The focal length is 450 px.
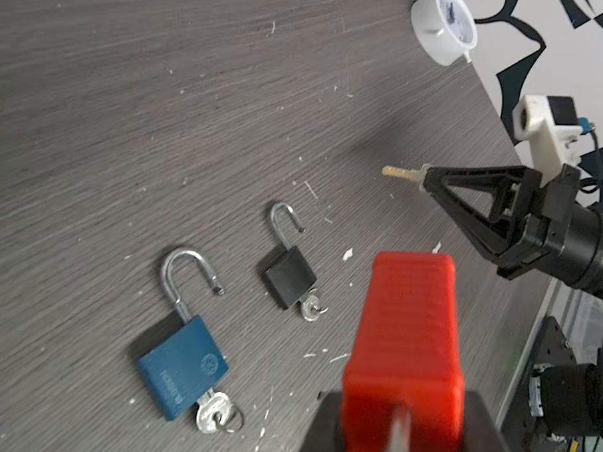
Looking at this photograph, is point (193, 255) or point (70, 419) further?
point (193, 255)

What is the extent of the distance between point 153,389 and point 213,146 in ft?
0.467

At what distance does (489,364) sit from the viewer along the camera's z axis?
43.7cm

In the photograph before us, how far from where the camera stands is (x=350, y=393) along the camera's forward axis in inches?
3.08

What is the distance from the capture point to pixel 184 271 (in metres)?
0.291

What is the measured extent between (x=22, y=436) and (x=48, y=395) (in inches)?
0.63

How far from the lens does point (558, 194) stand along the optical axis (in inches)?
10.93

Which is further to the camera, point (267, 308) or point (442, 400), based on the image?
point (267, 308)

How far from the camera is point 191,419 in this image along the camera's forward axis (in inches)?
10.81

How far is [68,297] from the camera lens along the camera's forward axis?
0.256 m

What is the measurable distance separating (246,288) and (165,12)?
7.36 inches

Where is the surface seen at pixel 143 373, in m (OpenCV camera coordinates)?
(-0.077, 0.069, 0.266)

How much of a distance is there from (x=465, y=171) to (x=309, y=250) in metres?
0.131

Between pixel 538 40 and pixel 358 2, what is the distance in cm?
30.3

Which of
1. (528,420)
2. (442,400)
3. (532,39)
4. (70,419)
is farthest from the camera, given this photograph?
(532,39)

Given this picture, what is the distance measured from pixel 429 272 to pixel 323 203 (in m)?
0.263

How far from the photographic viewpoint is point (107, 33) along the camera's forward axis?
0.974 feet

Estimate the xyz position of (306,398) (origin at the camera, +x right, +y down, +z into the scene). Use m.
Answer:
(0.008, 0.104, 0.316)

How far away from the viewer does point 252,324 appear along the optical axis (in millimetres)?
307

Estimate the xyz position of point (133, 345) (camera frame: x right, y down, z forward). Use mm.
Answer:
(-83, 56, 268)

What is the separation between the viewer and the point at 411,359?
0.079 metres

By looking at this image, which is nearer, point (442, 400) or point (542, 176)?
point (442, 400)

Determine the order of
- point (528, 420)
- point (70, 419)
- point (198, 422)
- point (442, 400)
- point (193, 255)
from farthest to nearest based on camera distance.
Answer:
point (528, 420) > point (193, 255) > point (198, 422) > point (70, 419) > point (442, 400)
